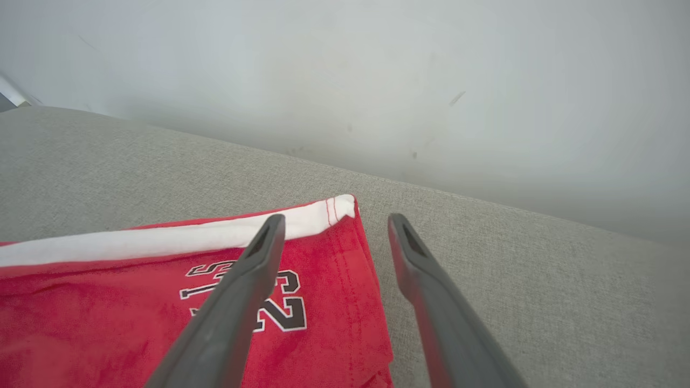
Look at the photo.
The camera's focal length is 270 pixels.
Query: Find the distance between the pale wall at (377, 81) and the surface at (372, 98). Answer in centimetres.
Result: 2.1 centimetres.
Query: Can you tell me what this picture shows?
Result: Two dark gripper fingers reach over a piece of cloth with a white band and printed characters, lying on a grey textured surface in front of a pale wall.
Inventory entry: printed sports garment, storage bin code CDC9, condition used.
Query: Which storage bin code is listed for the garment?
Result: The listed storage bin code is CDC9.
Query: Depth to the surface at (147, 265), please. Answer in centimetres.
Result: 19.0 centimetres.
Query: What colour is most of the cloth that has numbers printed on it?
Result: Most of that cloth is red.
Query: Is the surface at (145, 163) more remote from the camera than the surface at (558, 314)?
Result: Yes.
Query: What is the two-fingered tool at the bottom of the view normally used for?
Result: It is normally used for gripping and picking up objects.
